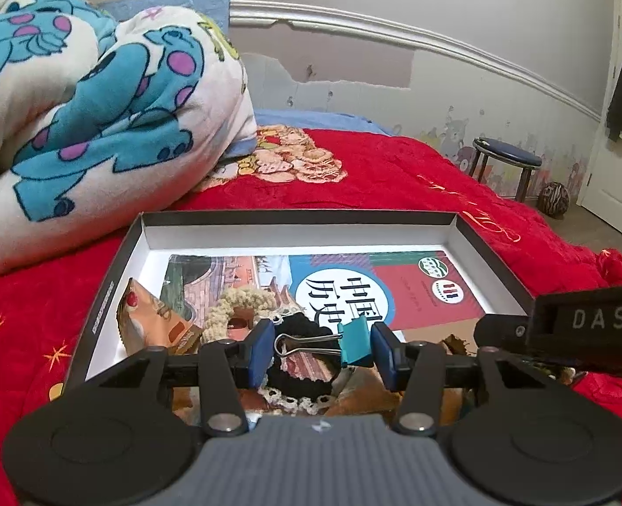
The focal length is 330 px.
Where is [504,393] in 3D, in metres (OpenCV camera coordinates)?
(0.046, 0.034, 0.063)

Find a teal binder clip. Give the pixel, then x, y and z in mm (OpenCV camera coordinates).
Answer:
[357,342], at (21, 40, 143)

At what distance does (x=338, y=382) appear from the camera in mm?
174

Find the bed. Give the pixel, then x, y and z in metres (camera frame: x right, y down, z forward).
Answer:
[387, 175], at (0.118, -0.120, 0.487)

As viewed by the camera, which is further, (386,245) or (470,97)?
(470,97)

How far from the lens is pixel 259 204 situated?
0.384 m

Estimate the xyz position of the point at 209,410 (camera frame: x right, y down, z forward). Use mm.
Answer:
(-23, 35, 65)

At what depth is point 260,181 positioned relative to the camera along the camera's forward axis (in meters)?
0.432

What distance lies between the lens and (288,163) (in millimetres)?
496

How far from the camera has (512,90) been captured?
1.317 meters

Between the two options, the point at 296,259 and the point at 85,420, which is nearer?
the point at 85,420

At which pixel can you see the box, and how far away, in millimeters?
(299, 218), 299 millimeters

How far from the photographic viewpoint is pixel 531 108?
141.5 cm

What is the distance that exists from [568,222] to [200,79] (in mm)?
2387

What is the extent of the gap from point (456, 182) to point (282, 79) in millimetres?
755

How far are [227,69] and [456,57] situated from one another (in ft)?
4.035

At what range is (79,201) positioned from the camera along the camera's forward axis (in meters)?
0.252

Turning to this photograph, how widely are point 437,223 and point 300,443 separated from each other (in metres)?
0.308

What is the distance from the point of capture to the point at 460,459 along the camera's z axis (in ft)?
0.150

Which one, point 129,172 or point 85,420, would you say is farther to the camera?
point 129,172
